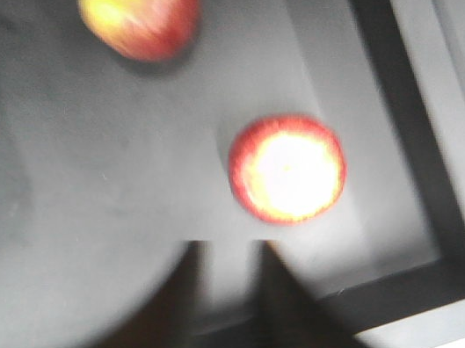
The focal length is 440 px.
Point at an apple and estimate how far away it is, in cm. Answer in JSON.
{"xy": [141, 10], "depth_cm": 26.9}
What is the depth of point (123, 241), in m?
0.349
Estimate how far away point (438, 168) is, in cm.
28.3
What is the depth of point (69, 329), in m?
0.357
